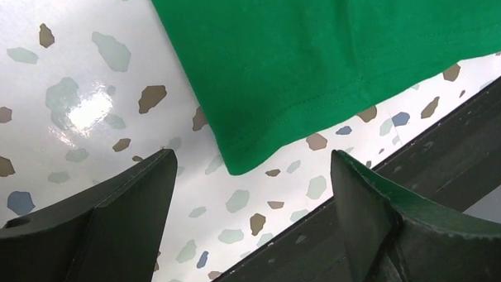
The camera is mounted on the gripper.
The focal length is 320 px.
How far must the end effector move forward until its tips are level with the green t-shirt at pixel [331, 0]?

Around 7.9 centimetres.

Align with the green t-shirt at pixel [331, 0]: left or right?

Right.

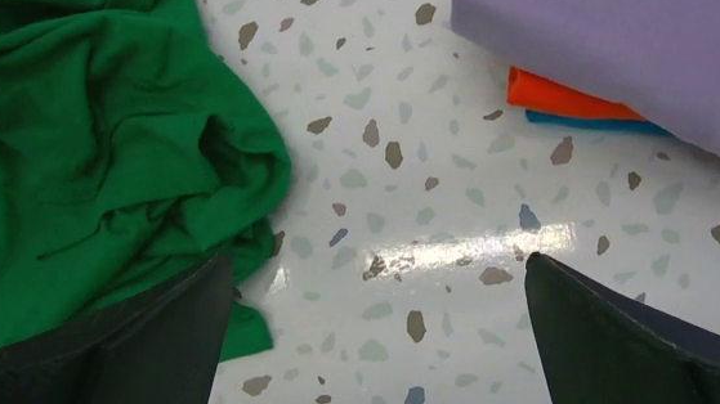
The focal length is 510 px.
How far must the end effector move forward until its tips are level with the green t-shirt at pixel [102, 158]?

Around 16.4 centimetres.

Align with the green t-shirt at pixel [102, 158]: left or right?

Left.

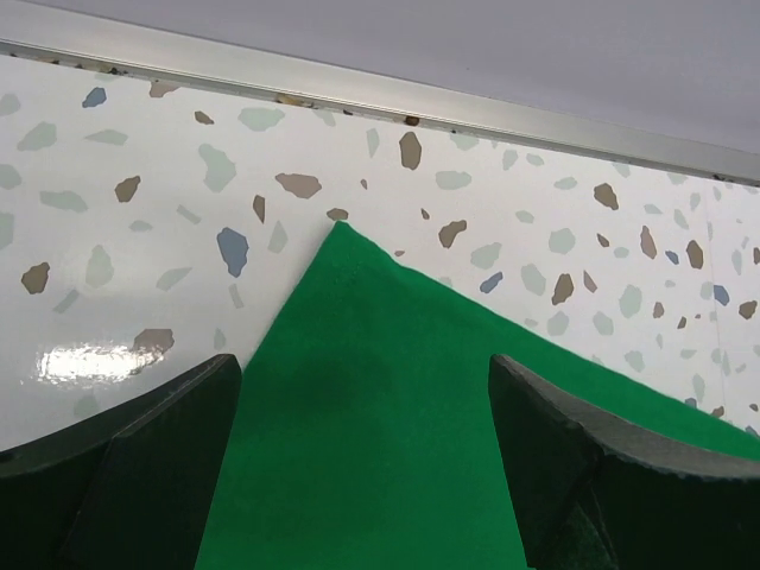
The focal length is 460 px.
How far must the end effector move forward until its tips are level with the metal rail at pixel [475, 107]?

Around 16.7 centimetres.

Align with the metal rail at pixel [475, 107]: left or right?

Right.

